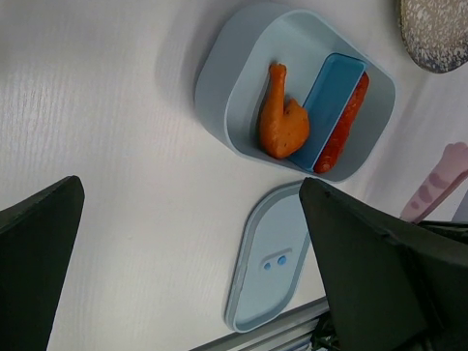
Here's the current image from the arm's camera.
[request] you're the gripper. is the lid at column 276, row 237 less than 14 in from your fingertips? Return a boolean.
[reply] True
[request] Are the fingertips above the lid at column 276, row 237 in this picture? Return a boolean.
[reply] True
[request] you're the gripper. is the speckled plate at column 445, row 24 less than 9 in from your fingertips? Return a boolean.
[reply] False
